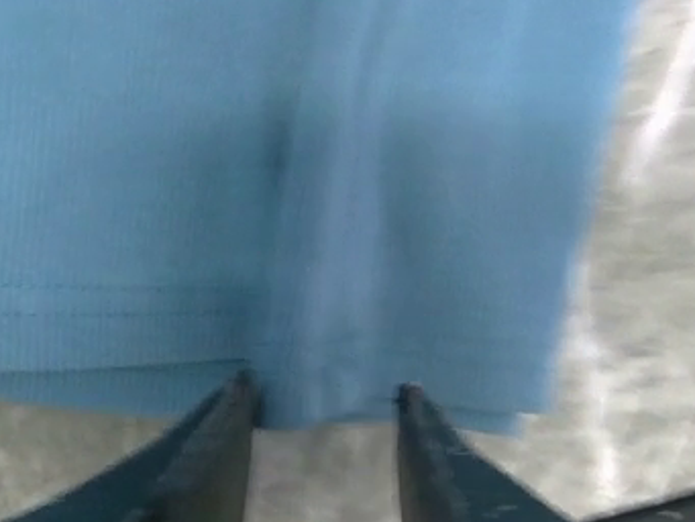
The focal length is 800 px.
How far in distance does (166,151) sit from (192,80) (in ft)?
0.052

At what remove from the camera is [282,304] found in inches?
7.01

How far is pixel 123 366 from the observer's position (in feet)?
0.564

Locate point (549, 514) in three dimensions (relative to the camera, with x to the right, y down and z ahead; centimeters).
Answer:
(2.2, 2.8, 8.6)

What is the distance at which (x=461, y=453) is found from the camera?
4.15 inches

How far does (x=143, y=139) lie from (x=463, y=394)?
99mm

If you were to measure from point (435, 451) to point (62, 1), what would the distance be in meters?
0.113

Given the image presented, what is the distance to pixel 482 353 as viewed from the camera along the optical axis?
0.202m

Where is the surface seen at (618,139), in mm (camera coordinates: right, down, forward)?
(73, -32, 214)

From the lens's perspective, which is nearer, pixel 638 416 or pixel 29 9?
pixel 29 9

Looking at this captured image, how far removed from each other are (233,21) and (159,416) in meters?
0.089

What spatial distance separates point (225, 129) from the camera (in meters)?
0.172

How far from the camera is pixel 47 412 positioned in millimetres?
173

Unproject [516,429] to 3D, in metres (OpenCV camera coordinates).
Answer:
(0.048, 0.048, 0.223)

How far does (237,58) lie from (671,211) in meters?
0.132

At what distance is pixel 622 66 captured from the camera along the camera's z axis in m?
0.206

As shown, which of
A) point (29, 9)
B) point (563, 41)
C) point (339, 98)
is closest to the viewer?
point (29, 9)

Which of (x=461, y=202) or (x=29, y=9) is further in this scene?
(x=461, y=202)

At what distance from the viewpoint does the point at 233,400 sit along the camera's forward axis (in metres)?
0.132

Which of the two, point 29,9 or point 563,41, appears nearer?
point 29,9

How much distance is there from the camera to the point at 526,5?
19.1 centimetres

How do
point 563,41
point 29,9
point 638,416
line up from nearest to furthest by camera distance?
point 29,9 → point 563,41 → point 638,416

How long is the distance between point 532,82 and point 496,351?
67mm
